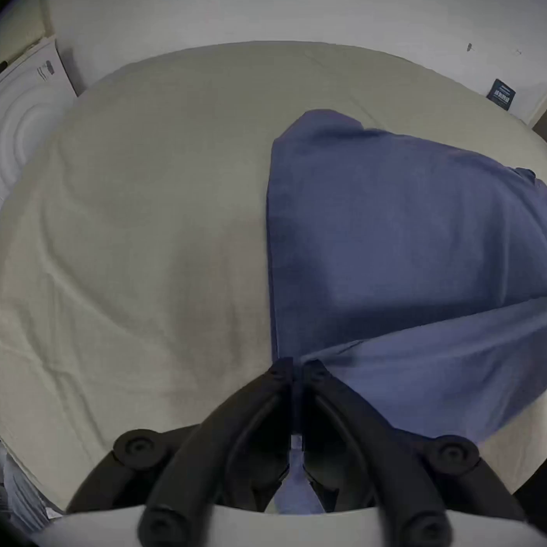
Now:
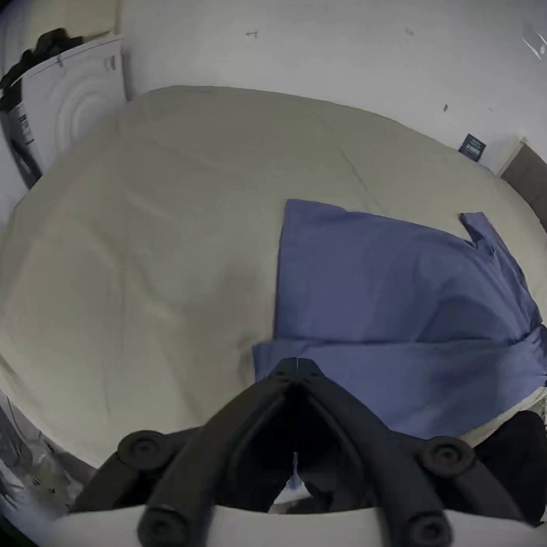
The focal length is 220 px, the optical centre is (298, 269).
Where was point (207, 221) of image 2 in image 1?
[139, 311]
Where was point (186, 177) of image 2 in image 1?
[108, 211]
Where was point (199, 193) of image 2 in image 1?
[122, 244]
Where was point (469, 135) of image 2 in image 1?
[497, 81]
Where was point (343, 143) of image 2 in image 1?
[359, 93]
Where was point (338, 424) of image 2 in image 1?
on the gripper
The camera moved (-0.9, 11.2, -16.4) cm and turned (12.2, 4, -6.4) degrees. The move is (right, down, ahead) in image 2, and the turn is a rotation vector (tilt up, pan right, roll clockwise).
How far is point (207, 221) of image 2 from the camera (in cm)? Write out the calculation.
Same point in image 1: (139, 311)
Lens distortion: too large to triangulate
Estimated depth ≈ 28.5 cm
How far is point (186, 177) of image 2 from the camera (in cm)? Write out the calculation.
Same point in image 1: (108, 211)
Lens distortion: too large to triangulate
Estimated depth ≈ 32.7 cm
